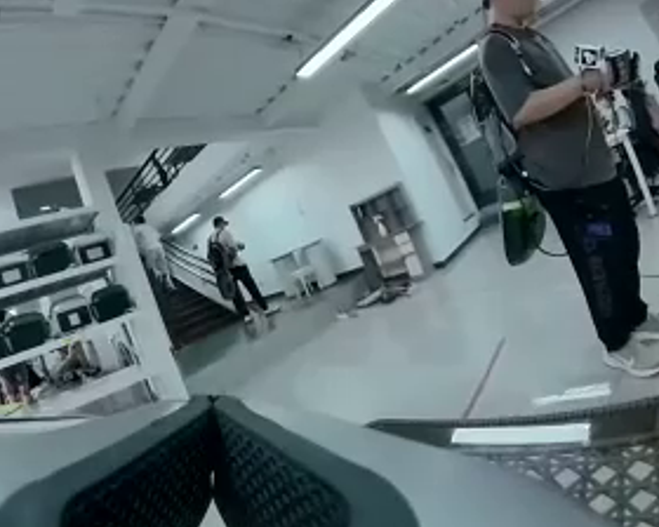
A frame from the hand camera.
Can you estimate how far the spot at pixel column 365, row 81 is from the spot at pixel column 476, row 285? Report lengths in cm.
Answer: The distance from the spot at pixel column 476, row 285 to the spot at pixel column 365, row 81 is 344.3 centimetres.
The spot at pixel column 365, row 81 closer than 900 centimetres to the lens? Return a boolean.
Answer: true
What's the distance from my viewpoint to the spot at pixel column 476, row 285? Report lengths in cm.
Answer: From the lens, the spot at pixel column 476, row 285 is about 372.0 centimetres away.
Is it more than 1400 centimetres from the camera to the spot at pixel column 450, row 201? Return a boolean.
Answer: false
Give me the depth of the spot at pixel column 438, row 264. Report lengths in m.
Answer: Looking through the camera, the spot at pixel column 438, row 264 is about 5.079 metres away.
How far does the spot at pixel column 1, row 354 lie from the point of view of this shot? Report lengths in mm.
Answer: Relative to the camera, the spot at pixel column 1, row 354 sits at a depth of 1624 millimetres.
